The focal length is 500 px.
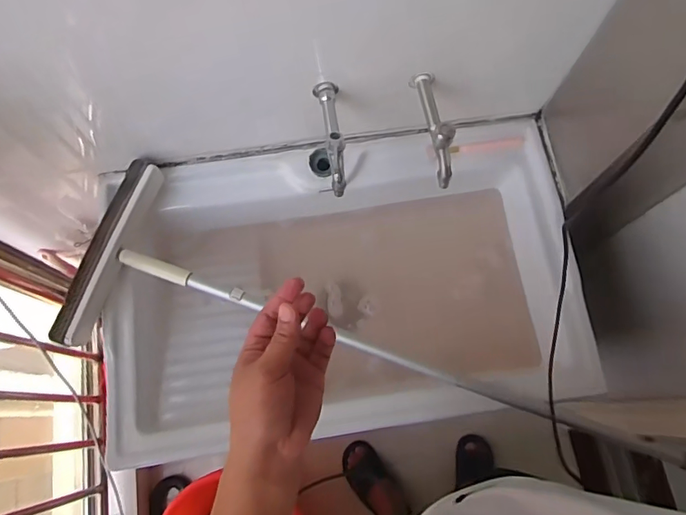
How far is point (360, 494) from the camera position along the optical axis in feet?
4.965

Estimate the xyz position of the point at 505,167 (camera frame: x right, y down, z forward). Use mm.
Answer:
(314, -174, 964)

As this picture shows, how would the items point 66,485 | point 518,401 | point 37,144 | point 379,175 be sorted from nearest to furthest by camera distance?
point 518,401 < point 379,175 < point 37,144 < point 66,485

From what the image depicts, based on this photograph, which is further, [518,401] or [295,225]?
[295,225]

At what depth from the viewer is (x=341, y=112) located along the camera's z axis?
85.0 centimetres

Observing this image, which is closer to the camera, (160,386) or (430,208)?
(160,386)

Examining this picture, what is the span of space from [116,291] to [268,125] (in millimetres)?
398

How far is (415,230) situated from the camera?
0.998 metres

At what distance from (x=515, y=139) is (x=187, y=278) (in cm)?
65.9

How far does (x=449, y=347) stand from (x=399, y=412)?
17.3cm

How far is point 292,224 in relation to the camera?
3.264ft

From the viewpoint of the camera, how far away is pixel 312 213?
3.229 feet

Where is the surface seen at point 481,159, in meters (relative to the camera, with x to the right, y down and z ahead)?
(0.272, -0.192, 0.980)

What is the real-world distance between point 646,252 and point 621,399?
334 millimetres

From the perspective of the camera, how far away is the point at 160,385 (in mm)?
898

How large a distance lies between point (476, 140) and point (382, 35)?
303 millimetres

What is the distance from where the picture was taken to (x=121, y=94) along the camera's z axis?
34.55 inches

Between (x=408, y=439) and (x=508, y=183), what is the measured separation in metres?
0.939

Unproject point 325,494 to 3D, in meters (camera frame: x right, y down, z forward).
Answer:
(-0.051, 0.710, 1.495)

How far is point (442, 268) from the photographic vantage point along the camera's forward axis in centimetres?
100.3

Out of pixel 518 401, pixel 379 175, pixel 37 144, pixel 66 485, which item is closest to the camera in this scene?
pixel 518 401

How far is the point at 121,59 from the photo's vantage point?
0.853 meters

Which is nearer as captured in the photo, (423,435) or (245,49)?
(245,49)
